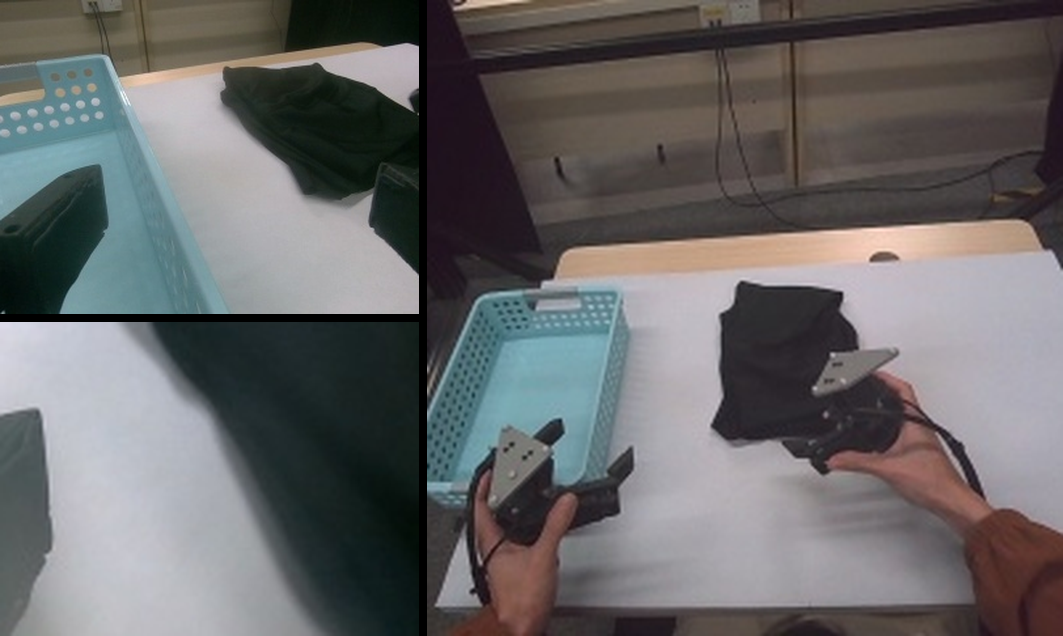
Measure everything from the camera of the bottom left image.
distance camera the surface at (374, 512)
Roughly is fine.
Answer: Maybe 141 mm.
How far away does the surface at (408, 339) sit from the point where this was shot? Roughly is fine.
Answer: Roughly 149 mm.
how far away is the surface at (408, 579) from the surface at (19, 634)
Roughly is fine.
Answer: Best guess: 78 mm.
